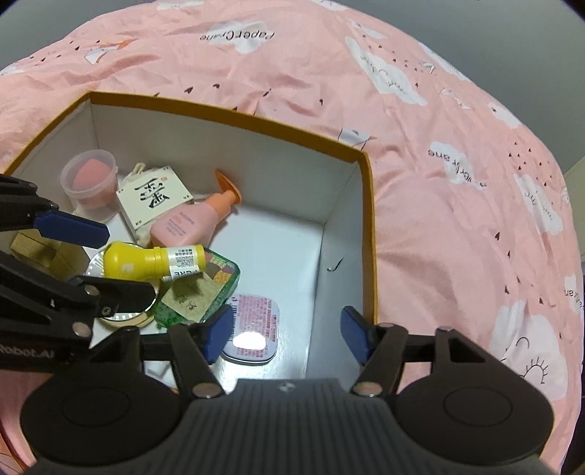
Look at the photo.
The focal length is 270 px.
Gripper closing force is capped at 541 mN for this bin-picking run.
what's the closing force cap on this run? The closing force is capped at 541 mN.
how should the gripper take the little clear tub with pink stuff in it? Grip it lightly by its sides and keep it upright so it doesn't get crushed or spill.
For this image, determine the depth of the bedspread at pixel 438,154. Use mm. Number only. 454
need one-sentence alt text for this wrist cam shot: A black gripper reaches over a white bin of small colourful items sitting on pink patterned fabric.
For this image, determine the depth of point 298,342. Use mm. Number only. 242
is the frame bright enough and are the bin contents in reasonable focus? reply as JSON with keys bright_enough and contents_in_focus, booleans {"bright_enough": true, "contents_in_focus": true}
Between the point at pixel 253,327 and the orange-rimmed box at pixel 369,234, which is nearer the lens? orange-rimmed box
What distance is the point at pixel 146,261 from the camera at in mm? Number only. 177
